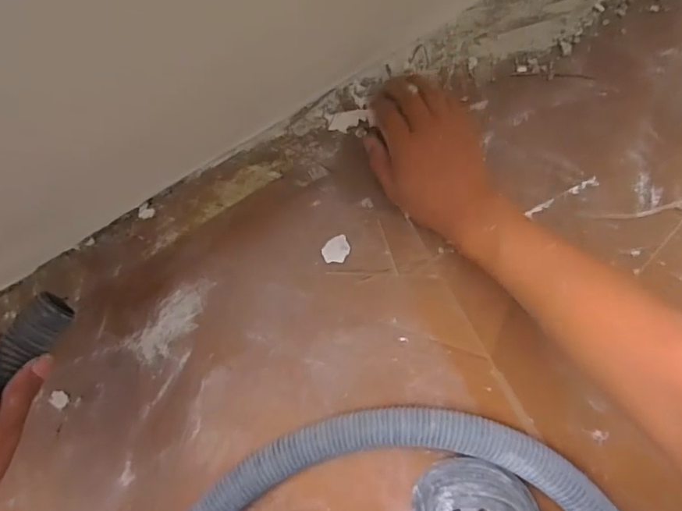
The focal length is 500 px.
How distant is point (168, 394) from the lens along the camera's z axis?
1.780ft

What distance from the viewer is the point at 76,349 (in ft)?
1.81

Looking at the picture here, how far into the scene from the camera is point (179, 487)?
0.55 meters

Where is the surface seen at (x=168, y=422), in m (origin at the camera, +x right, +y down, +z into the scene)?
(-0.188, 0.183, 0.544)

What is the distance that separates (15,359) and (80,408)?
163 millimetres

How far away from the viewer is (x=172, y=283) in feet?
1.77

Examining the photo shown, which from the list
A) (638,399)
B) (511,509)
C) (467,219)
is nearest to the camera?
(638,399)

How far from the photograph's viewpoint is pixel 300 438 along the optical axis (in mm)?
505

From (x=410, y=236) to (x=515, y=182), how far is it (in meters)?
0.12

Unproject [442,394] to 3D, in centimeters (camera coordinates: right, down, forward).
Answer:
(10.9, 14.8, 53.4)

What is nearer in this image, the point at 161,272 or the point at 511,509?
the point at 511,509

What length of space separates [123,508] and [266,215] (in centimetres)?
36.3

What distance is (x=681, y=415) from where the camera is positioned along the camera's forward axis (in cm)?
29.9

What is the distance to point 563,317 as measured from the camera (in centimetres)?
36.8

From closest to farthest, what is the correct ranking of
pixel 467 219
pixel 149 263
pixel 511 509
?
pixel 467 219
pixel 511 509
pixel 149 263

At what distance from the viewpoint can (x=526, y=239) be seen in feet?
1.33

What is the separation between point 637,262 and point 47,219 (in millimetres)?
1099

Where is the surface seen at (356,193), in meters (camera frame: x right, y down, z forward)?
(0.017, -0.065, 0.525)

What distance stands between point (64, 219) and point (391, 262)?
844 millimetres

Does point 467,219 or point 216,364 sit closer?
point 467,219

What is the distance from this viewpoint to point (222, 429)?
1.778 ft

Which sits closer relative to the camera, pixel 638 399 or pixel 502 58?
pixel 638 399

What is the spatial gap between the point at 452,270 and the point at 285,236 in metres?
0.18
